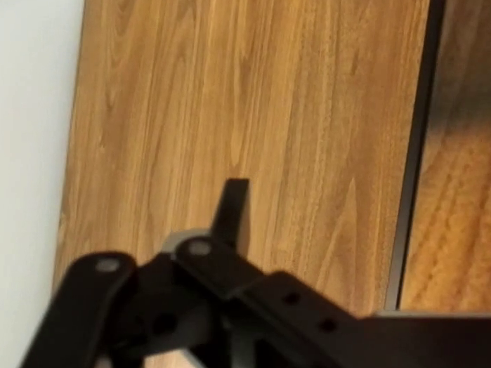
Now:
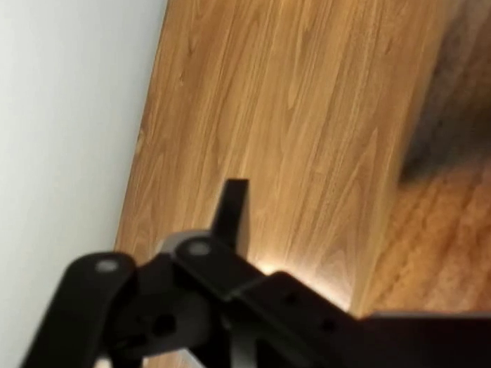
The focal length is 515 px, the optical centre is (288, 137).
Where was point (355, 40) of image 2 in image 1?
[309, 62]
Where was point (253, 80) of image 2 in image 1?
[185, 133]
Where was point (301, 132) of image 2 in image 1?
[253, 195]
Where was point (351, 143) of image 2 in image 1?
[321, 204]
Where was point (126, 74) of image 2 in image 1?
[35, 145]
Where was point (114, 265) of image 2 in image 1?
on the gripper
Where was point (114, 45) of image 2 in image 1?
[12, 111]
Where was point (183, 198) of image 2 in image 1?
hidden
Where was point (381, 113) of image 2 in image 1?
[356, 157]
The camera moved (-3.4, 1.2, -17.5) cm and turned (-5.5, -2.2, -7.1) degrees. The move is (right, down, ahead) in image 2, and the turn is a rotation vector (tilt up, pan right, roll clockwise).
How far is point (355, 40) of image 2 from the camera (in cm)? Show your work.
Match in image 1: (309, 62)
Lens distortion: small
Corrected for the turn = (309, 62) rotated by (5.5, 2.2, 7.1) degrees = (342, 15)
Parallax in y = 15 - 40 = -25 px
Pixels from centre = 15 - 137 = -122 px
Depth = (focal length * move down - pixels from centre * move ahead) / parallax = (515 * 1.2 - (-122) * (-17.5)) / (-25) = (618 - 2135) / (-25) = -1517 / (-25) = 60.7 cm
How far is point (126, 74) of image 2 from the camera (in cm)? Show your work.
Match in image 1: (35, 145)
Lens distortion: small
Corrected for the turn = (35, 145) rotated by (5.5, 2.2, 7.1) degrees = (62, 66)
Parallax in x = 62 - 126 = -64 px
Pixels from centre = 62 - 288 = -226 px
Depth = (focal length * move right - pixels from centre * move ahead) / parallax = (515 * (-3.4) - (-226) * (-17.5)) / (-64) = (-1751 - 3955) / (-64) = -5706 / (-64) = 89.2 cm
